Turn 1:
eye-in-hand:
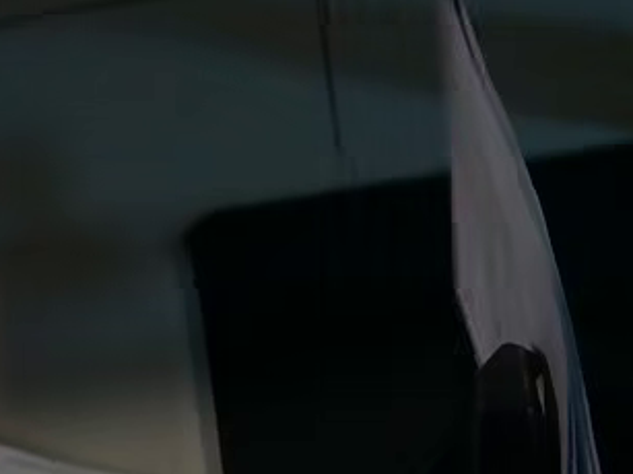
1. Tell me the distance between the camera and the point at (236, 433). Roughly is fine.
It's roughly 672mm from the lens.
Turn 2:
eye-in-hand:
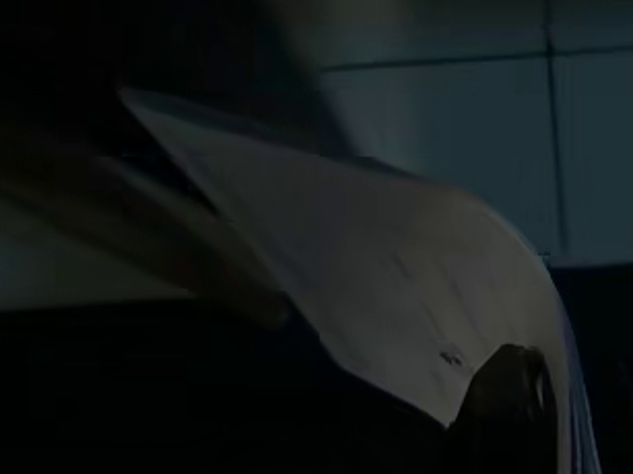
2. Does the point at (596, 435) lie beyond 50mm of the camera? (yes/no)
Yes
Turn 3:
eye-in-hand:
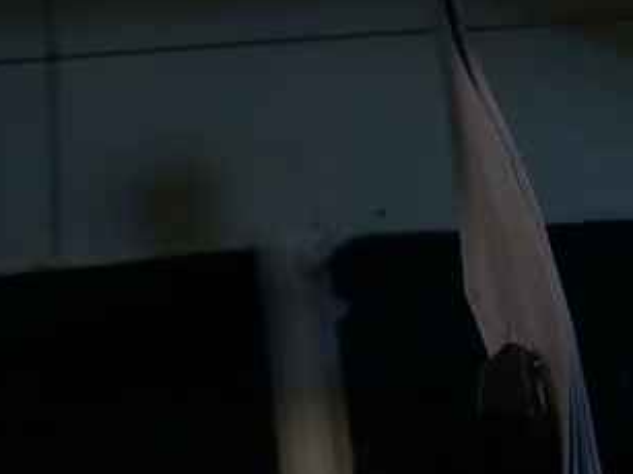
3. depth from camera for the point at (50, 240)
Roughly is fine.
Close to 758mm.
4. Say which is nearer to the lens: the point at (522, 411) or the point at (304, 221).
Should be the point at (522, 411).
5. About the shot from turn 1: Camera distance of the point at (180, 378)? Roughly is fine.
It's 698mm away.
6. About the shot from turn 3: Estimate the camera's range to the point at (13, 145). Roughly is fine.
791mm.
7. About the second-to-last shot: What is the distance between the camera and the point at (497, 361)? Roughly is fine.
The point at (497, 361) sits about 95mm away.
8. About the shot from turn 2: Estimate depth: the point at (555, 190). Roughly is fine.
Its depth is about 701mm.
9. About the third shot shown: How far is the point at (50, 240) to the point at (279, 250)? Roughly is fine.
I'd say 195mm.
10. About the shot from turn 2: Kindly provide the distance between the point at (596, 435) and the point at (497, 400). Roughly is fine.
Roughly 12mm in a straight line.
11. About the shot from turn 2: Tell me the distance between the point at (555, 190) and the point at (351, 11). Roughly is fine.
I get 249mm.
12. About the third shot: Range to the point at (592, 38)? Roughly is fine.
718mm.
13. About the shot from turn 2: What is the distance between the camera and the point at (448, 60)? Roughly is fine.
Approximately 756mm.
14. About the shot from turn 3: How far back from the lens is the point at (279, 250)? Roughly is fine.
I'd estimate 724mm.
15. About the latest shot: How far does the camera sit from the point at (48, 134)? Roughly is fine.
I'd estimate 789mm.
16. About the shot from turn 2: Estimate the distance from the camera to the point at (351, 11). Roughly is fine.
776mm.
